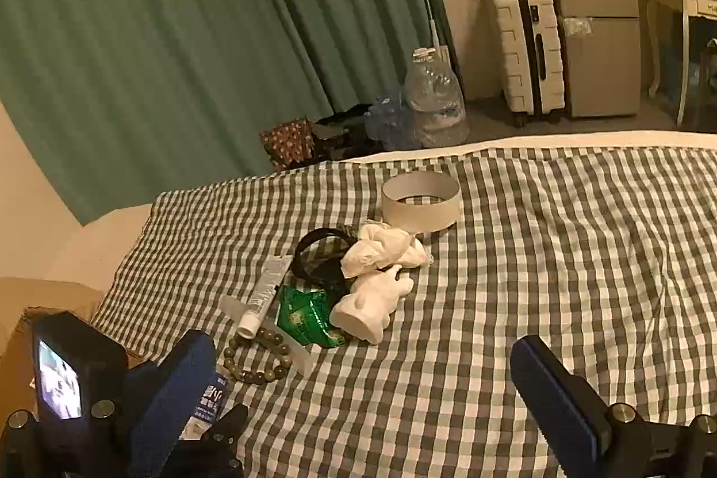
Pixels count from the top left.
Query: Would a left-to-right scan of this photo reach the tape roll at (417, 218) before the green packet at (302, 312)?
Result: No
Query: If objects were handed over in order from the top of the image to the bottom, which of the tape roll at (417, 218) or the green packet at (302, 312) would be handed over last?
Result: The green packet
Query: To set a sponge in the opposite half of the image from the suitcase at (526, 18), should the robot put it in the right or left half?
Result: Left
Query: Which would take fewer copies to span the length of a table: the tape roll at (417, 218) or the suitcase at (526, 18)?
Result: The suitcase
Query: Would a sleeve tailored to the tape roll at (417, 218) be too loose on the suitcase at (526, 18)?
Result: No
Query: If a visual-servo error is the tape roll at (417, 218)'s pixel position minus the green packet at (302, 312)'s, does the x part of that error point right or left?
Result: Right
